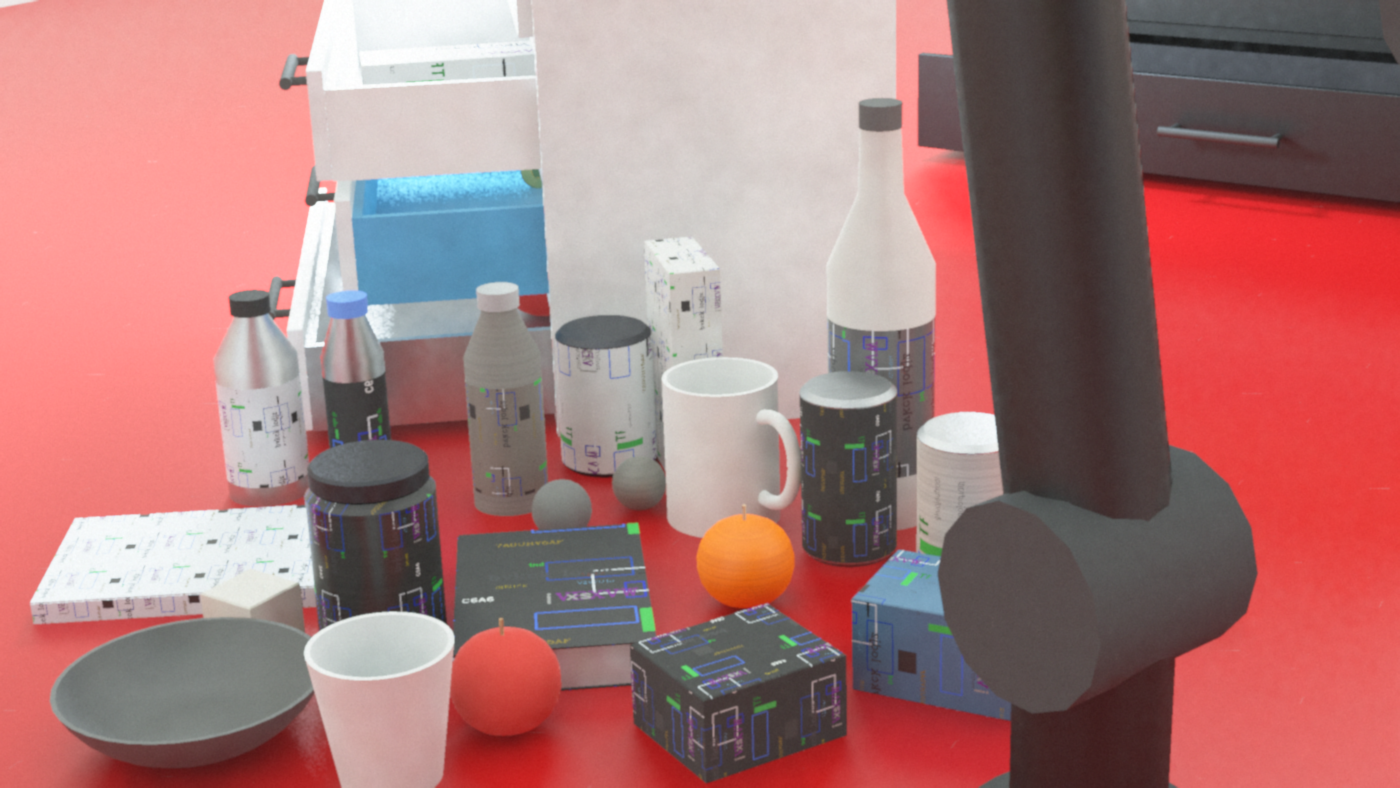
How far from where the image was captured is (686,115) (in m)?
1.59

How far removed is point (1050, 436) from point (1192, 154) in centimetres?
145.3

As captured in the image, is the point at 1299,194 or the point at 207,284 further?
the point at 1299,194

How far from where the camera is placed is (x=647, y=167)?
159.6 centimetres

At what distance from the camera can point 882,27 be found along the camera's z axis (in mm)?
1583

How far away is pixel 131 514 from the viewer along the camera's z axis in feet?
5.04

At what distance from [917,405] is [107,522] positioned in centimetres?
58.8

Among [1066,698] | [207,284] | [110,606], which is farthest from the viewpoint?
[207,284]

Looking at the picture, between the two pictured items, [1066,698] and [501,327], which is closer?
[1066,698]

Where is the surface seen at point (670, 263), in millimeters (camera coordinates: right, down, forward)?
(-22, -96, 1506)

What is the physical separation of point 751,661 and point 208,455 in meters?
0.65

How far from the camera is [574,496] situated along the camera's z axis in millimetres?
1448

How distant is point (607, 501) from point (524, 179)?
515mm

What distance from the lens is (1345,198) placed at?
227.5 centimetres

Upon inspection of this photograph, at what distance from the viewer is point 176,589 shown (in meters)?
1.37

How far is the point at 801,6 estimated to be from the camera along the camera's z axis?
1569 mm

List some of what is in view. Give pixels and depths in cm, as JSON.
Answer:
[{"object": "cup", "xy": [384, 710], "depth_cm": 110.7}]

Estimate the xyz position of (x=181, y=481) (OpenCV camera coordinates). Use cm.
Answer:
(-40.3, 6.8, 159.5)
